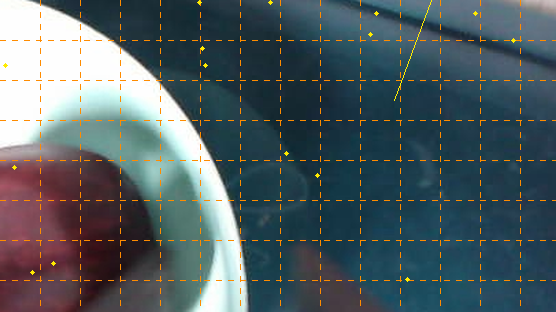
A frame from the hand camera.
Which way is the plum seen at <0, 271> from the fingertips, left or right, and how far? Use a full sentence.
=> The lateral offset of the plum seen at <0, 271> from the gripper fingertips is 41 mm to the left.
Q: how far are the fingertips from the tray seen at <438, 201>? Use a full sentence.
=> The straight-line distance between the gripper tips and the tray seen at <438, 201> is 58 mm.
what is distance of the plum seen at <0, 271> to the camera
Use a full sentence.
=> By my estimate, the plum seen at <0, 271> is 107 mm from the camera.
